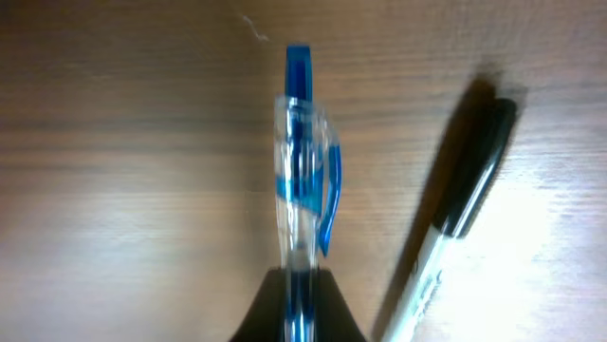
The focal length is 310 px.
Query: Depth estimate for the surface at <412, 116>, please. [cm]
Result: About 10.9 cm.
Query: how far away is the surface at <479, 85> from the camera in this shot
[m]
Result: About 0.102 m.
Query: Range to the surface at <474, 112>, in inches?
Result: About 4.2 in.
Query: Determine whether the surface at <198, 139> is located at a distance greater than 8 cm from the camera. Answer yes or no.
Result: Yes.
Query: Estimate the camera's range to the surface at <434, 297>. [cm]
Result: About 14.2 cm.
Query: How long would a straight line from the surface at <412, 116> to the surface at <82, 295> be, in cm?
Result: About 20.5 cm.
